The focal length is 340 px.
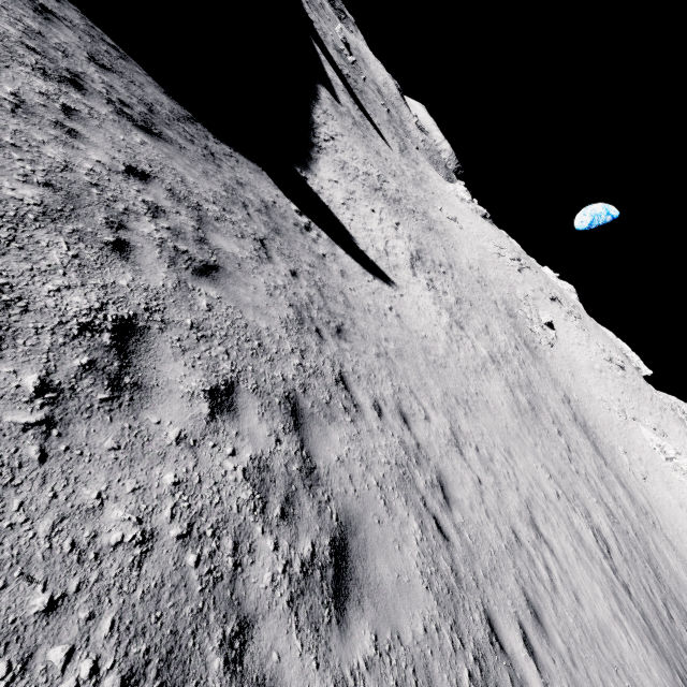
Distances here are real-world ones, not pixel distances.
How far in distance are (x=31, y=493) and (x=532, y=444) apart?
64.3ft

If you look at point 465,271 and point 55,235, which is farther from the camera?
point 465,271

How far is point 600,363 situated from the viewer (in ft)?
164

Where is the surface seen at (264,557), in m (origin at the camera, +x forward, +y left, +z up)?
(2.64, 0.61, -1.65)

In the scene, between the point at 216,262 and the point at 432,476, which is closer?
the point at 216,262

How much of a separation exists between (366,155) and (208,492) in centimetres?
4080

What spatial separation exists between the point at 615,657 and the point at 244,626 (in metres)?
10.00

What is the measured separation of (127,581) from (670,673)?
595 inches

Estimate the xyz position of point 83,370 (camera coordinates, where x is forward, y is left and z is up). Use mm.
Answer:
(2459, 1863, -196)

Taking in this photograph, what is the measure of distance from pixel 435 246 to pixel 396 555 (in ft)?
114

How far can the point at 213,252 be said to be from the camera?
5.68 metres

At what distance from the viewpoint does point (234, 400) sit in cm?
359

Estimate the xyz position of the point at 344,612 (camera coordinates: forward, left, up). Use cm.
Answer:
(287, 0, -225)

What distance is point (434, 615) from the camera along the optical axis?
149 inches

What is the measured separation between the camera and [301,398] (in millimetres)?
4781

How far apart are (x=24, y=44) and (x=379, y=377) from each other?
8.49 m

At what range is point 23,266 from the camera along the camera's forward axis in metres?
2.63

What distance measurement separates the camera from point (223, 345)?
162 inches

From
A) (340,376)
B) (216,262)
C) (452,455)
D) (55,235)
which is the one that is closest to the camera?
(55,235)

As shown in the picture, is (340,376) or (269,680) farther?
(340,376)

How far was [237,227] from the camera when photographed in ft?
25.4

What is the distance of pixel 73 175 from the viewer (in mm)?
3938

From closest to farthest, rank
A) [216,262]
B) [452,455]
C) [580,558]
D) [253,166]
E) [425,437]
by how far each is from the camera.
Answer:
1. [216,262]
2. [425,437]
3. [452,455]
4. [580,558]
5. [253,166]
